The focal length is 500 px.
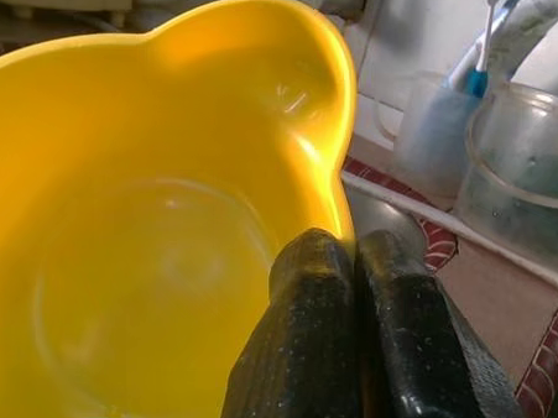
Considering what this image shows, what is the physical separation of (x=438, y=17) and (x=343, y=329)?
1.350ft

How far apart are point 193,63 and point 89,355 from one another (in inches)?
3.48

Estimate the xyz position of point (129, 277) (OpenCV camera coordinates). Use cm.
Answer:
(-4.5, 2.1, 15.2)

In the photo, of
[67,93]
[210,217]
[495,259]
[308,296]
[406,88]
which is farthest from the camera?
[406,88]

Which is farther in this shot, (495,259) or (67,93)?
(495,259)

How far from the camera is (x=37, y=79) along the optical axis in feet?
0.420

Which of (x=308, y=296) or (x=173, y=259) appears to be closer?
(x=308, y=296)

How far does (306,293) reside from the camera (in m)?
0.068

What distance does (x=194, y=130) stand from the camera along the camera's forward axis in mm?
147

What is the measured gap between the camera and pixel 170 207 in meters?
0.155

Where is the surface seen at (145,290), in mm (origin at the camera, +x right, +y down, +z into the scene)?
(-40, 25, 152)

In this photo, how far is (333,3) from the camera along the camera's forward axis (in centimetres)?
41.9

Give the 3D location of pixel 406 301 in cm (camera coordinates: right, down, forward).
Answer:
(1.8, 1.3, 6.7)

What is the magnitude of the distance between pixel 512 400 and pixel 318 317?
0.026 meters

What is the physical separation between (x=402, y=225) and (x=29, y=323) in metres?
0.263

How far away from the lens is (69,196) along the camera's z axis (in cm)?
15.2

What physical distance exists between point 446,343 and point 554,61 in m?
0.380

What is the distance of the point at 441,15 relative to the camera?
411 mm

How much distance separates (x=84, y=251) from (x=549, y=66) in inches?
14.23

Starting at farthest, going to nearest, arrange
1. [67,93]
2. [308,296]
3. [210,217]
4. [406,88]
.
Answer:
[406,88] > [210,217] > [67,93] > [308,296]

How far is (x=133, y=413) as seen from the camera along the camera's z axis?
14.2cm

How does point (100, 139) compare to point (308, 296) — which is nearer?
point (308, 296)

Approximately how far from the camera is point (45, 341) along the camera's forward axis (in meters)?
0.146
